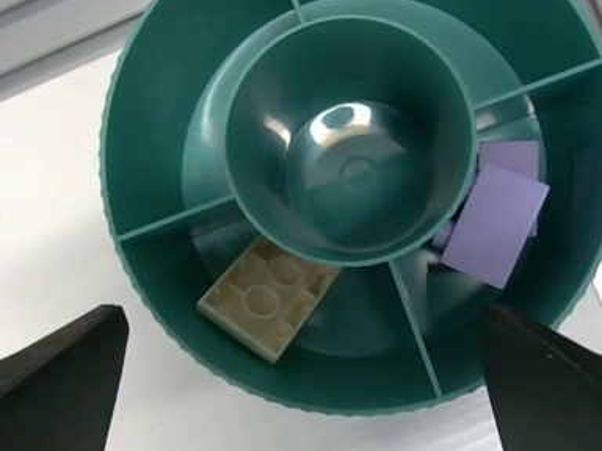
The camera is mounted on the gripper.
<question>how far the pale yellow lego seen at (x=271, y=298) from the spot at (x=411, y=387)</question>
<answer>5.5 cm</answer>
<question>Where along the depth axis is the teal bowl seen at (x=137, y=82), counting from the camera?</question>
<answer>19.0 cm</answer>
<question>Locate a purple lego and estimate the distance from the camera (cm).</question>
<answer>(x=497, y=224), 18.3 cm</answer>
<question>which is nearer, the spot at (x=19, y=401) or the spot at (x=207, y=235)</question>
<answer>The spot at (x=19, y=401)</answer>
